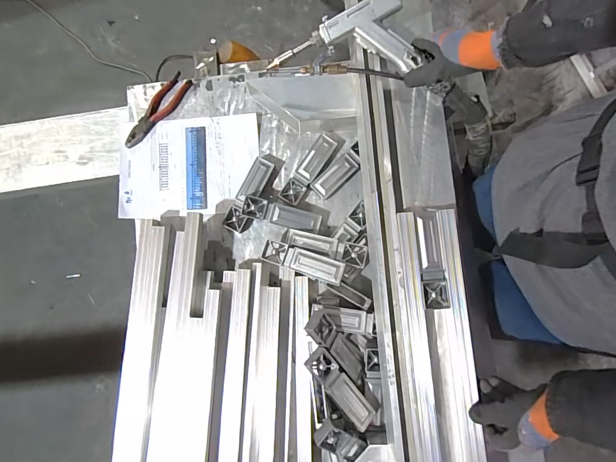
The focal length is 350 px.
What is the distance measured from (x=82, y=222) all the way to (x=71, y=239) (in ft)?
0.261

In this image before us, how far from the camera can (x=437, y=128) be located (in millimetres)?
600

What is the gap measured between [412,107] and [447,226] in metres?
0.216

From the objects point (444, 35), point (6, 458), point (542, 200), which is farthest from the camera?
point (6, 458)

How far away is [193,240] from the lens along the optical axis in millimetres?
634

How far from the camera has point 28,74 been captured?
54.59 inches

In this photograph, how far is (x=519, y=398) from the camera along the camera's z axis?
47.7 cm

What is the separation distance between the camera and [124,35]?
136.5 cm

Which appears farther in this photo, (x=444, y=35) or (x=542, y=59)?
(x=444, y=35)

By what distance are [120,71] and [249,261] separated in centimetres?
115.3

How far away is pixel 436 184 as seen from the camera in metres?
0.590

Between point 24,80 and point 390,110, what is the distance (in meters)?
1.589

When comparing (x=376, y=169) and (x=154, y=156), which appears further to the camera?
(x=154, y=156)

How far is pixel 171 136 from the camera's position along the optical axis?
706mm

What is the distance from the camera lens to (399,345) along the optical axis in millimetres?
564

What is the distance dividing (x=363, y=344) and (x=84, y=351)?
3.563 ft

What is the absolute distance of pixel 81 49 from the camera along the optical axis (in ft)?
4.432

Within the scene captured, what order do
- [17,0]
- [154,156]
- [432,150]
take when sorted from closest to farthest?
1. [432,150]
2. [154,156]
3. [17,0]

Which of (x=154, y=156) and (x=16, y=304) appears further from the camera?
(x=16, y=304)

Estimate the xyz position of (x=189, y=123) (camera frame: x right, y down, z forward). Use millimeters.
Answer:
(-246, -226, 709)

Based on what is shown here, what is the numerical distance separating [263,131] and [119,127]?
300 mm

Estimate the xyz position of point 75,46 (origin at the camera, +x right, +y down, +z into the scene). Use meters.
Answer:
(-0.941, -0.747, 1.354)

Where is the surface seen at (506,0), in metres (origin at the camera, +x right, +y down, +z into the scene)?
(0.785, -0.914, 1.334)
